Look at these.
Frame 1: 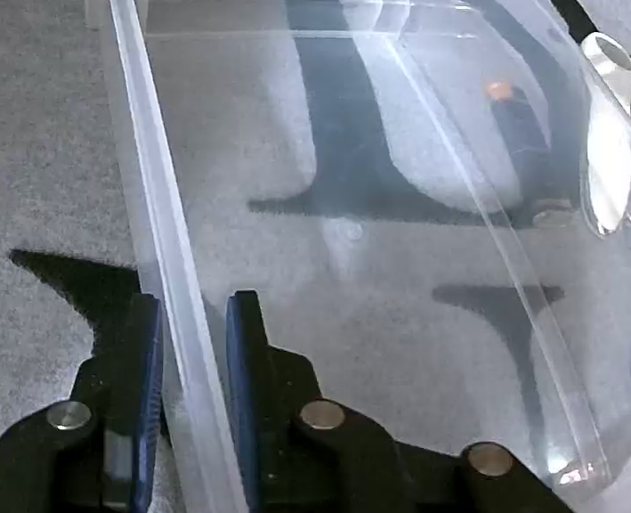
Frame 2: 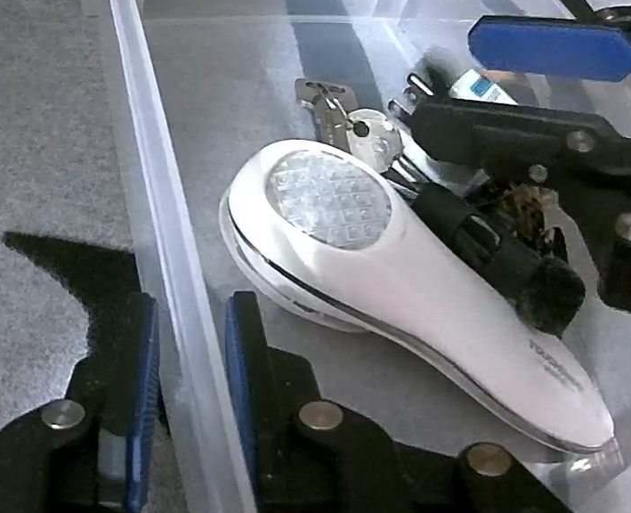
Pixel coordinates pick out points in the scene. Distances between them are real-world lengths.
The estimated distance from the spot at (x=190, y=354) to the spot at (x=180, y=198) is 3 centimeters.
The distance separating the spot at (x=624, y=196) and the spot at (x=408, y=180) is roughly 9 centimeters.
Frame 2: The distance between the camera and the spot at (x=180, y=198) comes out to 9 centimeters.
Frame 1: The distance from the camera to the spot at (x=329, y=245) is 19 centimeters.
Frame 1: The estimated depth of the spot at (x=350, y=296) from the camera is 18 centimeters.
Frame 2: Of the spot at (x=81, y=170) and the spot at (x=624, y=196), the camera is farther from the spot at (x=81, y=170).
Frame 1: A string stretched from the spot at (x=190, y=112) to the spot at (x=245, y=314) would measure 12 centimeters.
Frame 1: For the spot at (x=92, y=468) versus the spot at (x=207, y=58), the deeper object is the spot at (x=207, y=58).
